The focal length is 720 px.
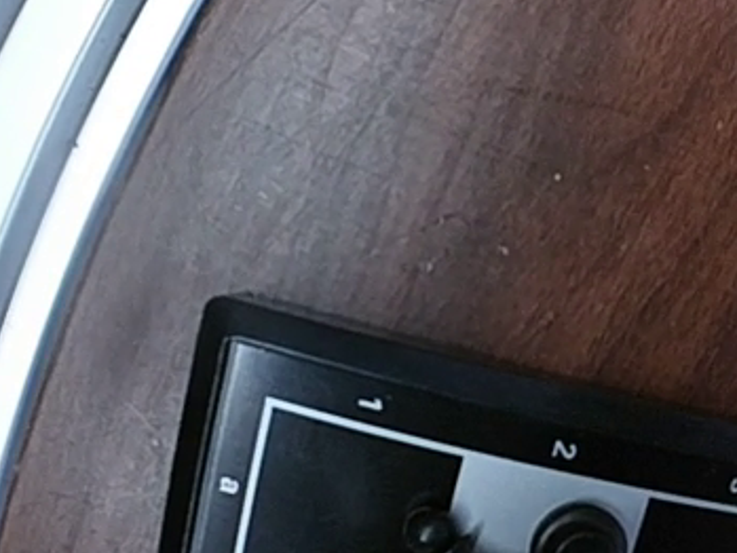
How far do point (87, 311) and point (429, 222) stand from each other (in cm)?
6.9

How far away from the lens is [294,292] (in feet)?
0.425

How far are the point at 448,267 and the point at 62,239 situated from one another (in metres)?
0.076

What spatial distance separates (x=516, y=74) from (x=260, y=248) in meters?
0.056

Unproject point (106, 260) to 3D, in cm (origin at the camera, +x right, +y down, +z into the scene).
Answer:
(-5.1, -0.3, 13.4)

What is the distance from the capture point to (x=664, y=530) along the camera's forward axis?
0.347 feet

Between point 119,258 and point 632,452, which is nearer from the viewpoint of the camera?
point 632,452

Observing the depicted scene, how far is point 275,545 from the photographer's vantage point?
0.113 metres

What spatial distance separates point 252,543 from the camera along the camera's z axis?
11.3cm

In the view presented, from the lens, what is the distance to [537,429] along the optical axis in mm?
108

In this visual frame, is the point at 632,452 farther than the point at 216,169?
No

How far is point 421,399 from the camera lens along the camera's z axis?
0.111 metres

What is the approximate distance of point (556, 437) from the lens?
0.108m

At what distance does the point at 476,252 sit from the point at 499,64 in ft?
0.114

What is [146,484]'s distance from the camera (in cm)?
13.3

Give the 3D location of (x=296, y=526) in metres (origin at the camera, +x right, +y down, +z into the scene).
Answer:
(-0.012, 0.041, 0.112)

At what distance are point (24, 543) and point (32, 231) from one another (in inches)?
2.60

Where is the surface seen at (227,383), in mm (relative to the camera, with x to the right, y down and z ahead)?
(-23, 17, 114)

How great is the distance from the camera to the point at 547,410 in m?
0.109

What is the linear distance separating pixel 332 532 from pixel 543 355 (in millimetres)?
48
